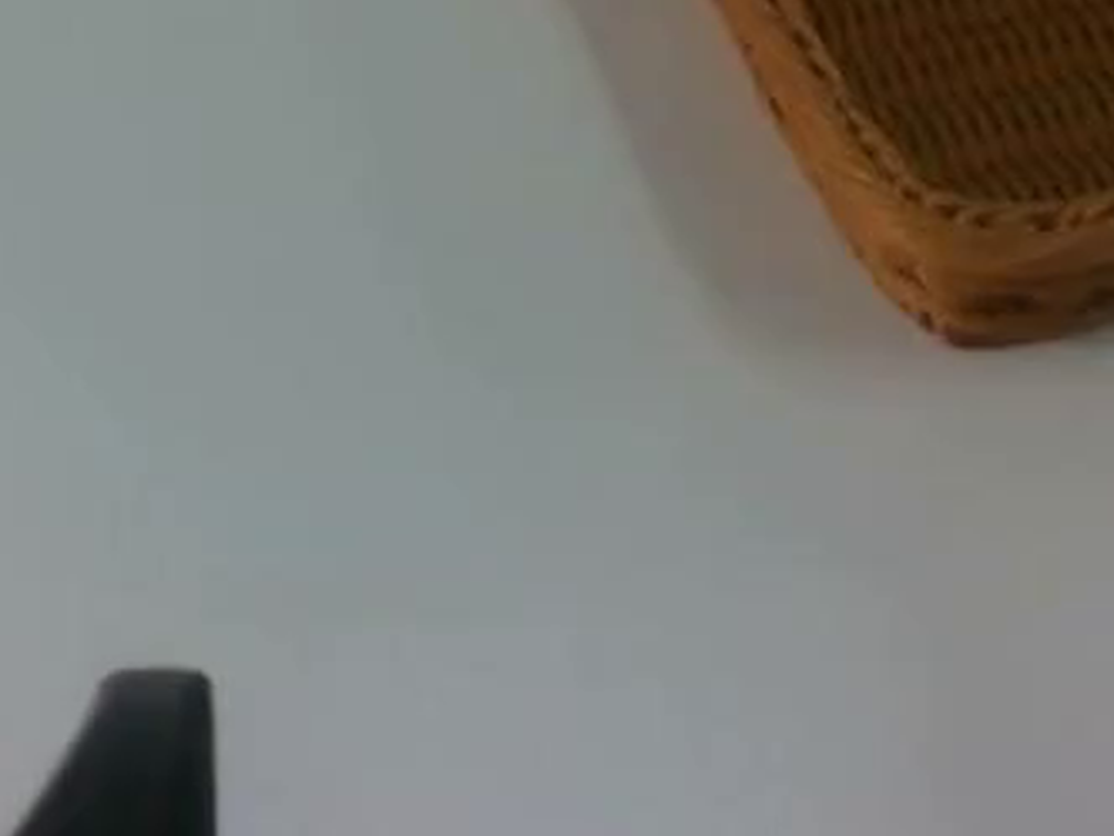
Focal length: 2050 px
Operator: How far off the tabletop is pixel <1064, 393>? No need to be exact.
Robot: about 0 inches
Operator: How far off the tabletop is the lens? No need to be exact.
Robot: about 16 inches
